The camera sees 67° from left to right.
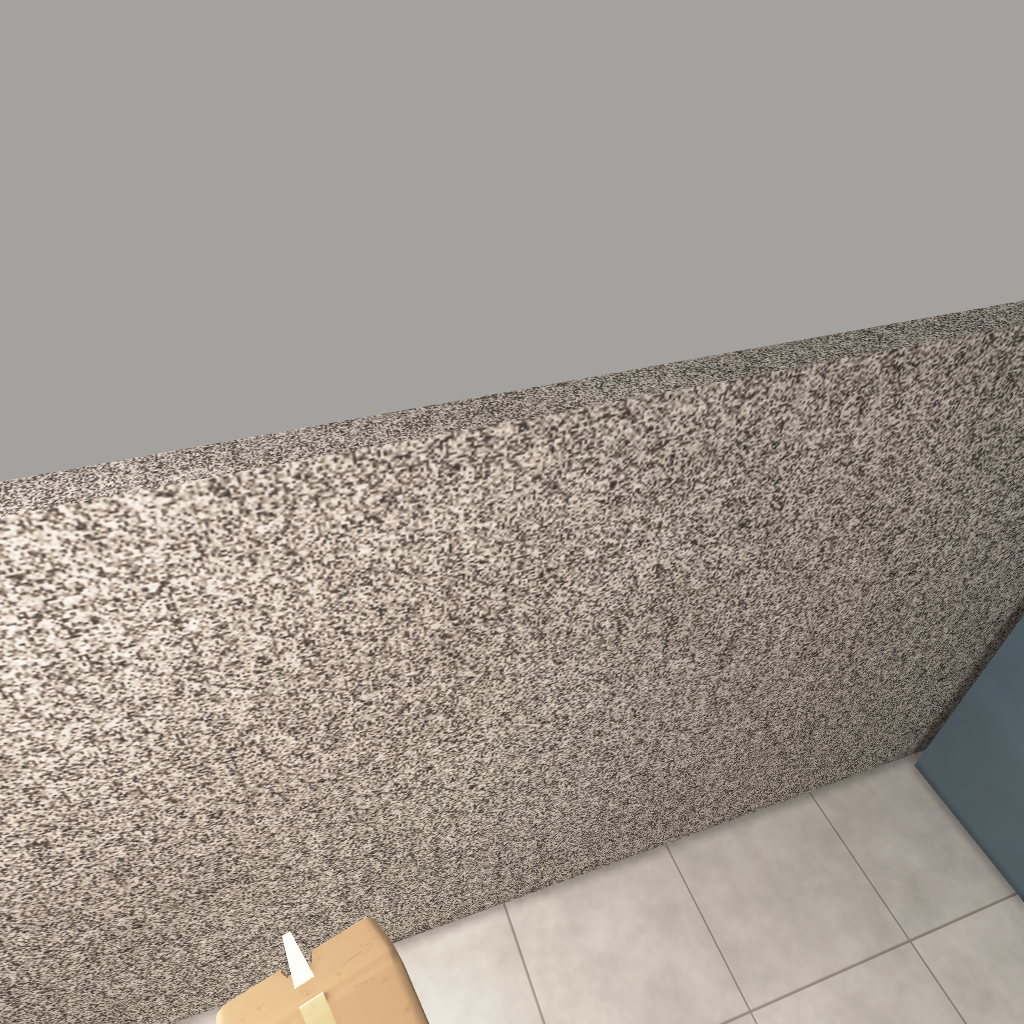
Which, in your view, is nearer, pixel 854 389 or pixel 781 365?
pixel 781 365

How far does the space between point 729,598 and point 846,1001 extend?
1.506 meters

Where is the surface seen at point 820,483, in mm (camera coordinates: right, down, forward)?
(649, -60, 1638)

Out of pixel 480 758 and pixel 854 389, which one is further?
pixel 480 758

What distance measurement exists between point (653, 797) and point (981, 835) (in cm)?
127.0

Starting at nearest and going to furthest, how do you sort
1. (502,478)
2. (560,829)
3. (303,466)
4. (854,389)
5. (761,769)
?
(303,466) < (502,478) < (854,389) < (560,829) < (761,769)

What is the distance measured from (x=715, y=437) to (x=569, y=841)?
60.41 inches

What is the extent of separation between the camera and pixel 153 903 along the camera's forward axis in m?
1.815

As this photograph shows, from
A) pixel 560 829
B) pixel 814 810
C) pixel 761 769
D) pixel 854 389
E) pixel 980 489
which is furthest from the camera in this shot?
pixel 814 810

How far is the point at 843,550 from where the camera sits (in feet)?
6.061

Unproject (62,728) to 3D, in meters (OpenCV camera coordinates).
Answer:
(-0.774, 0.373, 1.341)

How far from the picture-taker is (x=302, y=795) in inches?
68.27

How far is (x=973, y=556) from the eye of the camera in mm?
2100

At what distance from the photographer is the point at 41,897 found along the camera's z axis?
64.77 inches

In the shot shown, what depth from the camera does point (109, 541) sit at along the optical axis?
1128 millimetres

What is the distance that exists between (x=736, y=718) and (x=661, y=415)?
4.092 feet

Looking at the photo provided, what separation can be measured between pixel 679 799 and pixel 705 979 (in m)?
0.536

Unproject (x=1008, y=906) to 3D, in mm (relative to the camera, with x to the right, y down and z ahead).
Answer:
(1659, 1318, 2603)

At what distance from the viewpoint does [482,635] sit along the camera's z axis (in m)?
1.579

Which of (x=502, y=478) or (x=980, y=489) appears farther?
(x=980, y=489)

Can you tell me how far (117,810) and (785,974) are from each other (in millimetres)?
2046

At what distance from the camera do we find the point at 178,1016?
2268 mm

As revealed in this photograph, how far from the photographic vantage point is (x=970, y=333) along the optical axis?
1.494 metres
